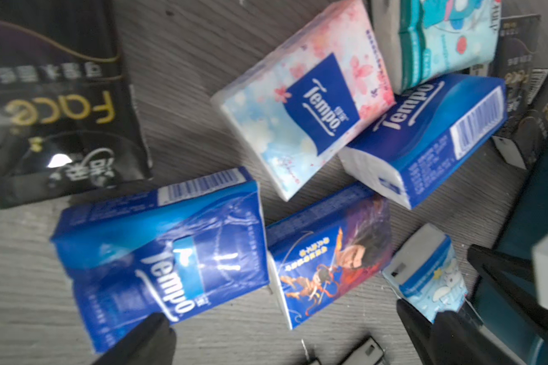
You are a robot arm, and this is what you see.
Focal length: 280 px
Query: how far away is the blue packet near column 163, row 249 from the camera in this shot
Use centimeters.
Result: 10.7 centimeters
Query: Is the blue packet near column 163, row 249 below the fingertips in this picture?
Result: no
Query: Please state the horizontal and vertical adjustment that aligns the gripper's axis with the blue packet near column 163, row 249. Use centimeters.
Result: left: 5.1 centimeters and up: 1.4 centimeters
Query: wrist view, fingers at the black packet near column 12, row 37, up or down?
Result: up
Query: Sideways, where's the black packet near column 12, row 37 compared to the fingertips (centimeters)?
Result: left: 7.9 centimeters
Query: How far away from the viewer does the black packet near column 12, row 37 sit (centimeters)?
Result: 7.7 centimeters
